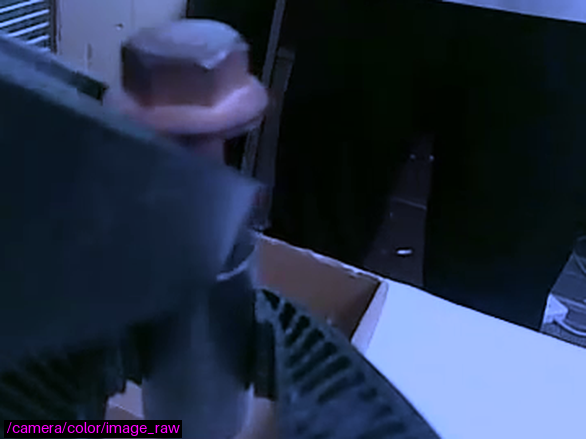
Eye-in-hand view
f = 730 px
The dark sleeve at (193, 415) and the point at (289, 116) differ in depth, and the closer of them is the dark sleeve at (193, 415).
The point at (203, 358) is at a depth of 12.6 cm.
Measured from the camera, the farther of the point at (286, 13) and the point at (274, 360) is the point at (286, 13).
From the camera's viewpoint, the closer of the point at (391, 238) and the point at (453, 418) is the point at (453, 418).
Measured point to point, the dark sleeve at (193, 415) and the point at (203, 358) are 1.5 cm apart.
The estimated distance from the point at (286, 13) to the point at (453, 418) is 83.0 cm.
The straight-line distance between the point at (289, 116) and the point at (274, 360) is 90.8 cm.
